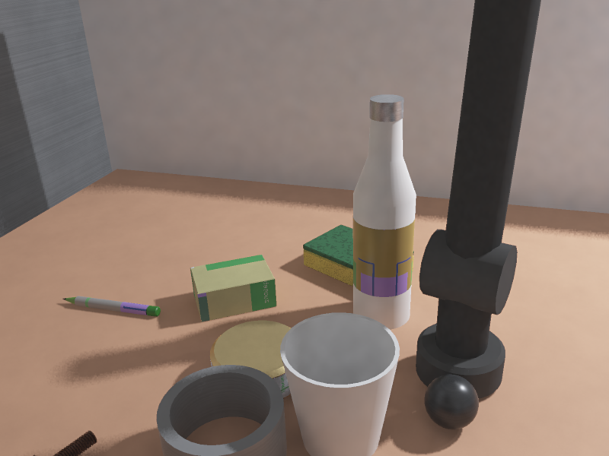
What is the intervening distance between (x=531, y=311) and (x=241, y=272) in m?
0.31

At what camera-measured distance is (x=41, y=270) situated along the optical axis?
28.78 inches

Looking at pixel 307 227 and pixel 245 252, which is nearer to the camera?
pixel 245 252

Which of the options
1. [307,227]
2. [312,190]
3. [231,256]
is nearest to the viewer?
[231,256]

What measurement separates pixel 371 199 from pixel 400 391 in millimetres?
174

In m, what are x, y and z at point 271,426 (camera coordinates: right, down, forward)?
(-0.024, 0.143, 0.418)

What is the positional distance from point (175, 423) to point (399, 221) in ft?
0.86

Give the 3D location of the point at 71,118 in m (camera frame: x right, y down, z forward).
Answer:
(-0.479, -0.226, 1.193)

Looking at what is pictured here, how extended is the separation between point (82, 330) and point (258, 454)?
0.952 feet

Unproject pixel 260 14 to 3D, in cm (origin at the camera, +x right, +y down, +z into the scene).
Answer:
(-6.4, -31.2, 85.0)

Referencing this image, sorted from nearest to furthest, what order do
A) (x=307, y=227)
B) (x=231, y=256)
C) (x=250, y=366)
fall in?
(x=250, y=366)
(x=231, y=256)
(x=307, y=227)

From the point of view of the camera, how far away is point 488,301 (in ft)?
1.48

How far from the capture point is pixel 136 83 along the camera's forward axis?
96.6cm

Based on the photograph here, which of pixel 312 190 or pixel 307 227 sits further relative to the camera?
pixel 312 190

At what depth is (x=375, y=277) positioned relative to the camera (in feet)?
1.86

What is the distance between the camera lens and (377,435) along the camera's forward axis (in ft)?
1.45

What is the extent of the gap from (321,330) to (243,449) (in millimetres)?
112

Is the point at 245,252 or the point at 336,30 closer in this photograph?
the point at 245,252

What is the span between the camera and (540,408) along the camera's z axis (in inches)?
19.24

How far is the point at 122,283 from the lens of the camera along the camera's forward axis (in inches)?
27.38

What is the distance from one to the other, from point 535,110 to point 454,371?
0.45 metres

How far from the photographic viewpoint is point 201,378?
46.8cm

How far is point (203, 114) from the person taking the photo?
0.95m
